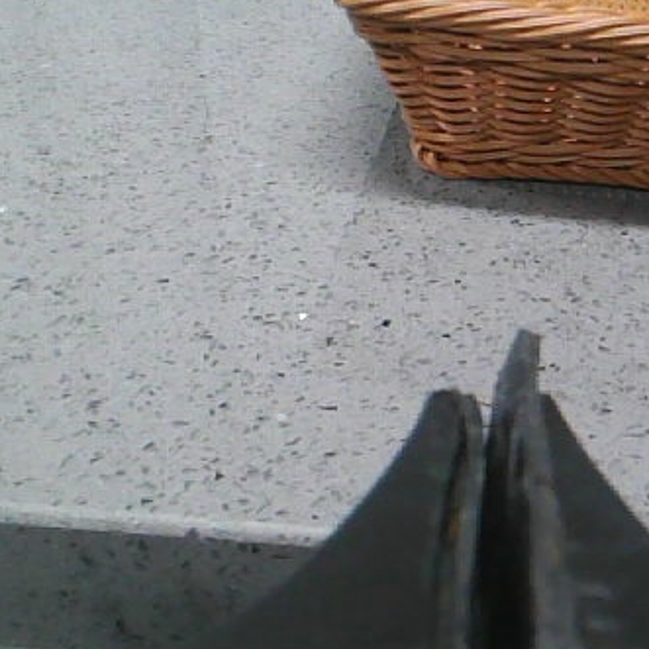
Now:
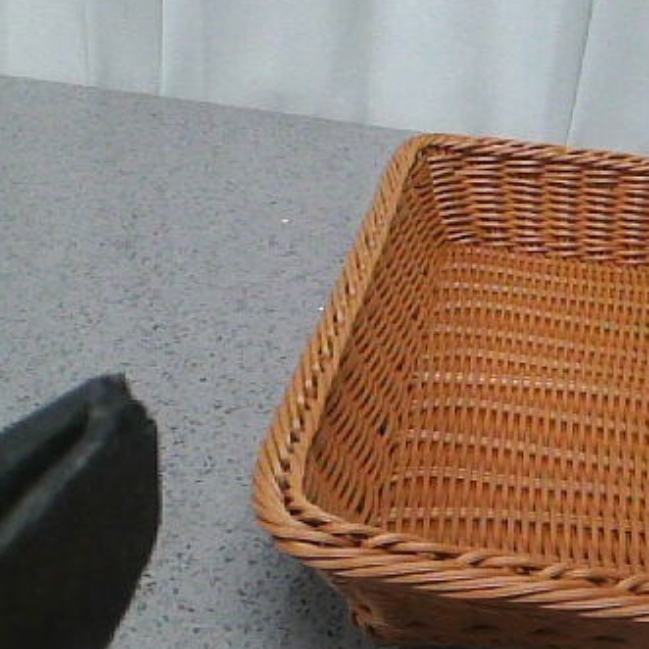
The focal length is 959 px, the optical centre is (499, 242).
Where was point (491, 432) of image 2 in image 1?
hidden
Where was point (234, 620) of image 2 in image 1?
[298, 160]
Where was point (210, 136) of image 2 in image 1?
out of view
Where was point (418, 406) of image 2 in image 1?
hidden
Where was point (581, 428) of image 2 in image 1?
hidden
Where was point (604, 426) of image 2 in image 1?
out of view
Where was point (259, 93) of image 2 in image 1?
out of view
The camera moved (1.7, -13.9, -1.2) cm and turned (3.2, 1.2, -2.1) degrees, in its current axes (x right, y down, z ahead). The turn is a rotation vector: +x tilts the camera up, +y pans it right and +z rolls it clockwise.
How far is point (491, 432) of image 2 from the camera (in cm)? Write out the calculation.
Same point in image 1: hidden, so can't triangulate
Depth by eye ≈ 41.3 cm
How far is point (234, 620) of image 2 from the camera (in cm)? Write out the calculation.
Same point in image 1: (298, 160)
Lens distortion: small
Corrected for the turn = (298, 160) rotated by (-3.2, -1.2, 2.1) degrees = (280, 206)
Parallax in y = 206 − 620 = -414 px
Pixels from centre = 206 − 242 = -36 px
Depth = (focal length × move down − pixels from centre × move ahead) / parallax = (959 × (-13.9) − (-36) × (-1.2)) / (-414) = (-13330.1 − 43.2) / (-414) = -13373.3 / (-414) = 32.3 cm
